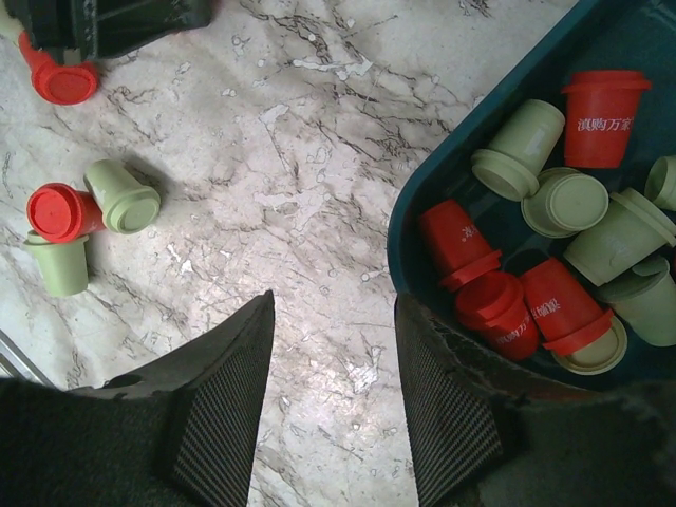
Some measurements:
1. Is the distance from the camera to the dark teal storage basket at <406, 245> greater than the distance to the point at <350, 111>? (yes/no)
No.
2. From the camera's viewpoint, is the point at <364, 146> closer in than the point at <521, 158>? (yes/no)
No.
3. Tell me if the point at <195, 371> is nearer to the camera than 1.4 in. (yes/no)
No.
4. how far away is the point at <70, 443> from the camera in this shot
1.7 in.
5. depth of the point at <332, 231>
10.0 in.
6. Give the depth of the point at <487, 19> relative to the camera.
8.8 in.
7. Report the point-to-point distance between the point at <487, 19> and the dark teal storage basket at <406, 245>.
5.3 in.
